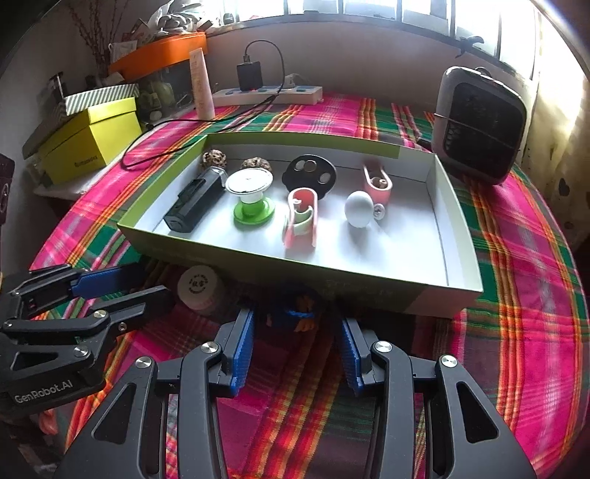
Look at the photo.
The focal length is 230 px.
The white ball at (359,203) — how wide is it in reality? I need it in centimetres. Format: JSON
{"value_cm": 2.0}
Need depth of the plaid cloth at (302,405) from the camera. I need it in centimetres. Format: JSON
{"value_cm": 9.5}
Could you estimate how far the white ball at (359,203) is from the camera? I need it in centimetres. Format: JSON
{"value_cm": 14.9}
